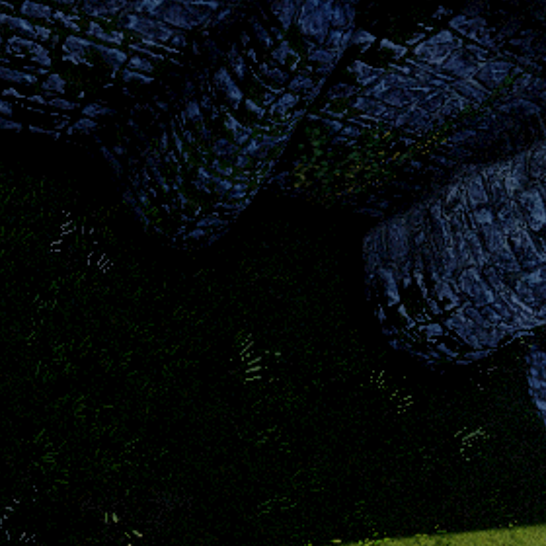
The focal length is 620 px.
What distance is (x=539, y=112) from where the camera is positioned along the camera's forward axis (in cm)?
1403

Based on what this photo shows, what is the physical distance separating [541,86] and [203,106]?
23.7 ft

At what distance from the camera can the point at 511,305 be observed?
13814mm

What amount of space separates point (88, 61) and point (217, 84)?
235 centimetres

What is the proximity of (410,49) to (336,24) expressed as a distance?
2214 millimetres

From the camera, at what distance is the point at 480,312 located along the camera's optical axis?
47.5ft

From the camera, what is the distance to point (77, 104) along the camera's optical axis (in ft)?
38.7

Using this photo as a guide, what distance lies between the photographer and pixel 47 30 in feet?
32.8

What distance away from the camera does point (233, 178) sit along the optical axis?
11.8 metres

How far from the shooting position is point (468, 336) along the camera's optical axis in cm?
1515

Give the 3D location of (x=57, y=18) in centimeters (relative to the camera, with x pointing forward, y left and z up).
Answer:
(982, 353, 416)

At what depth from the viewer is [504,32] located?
11.3 metres

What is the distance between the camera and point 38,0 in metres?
9.46

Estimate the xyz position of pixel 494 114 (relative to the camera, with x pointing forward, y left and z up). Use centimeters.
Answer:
(1393, -482, 354)

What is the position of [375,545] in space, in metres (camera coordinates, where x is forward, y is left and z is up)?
(13.11, -2.04, -5.52)
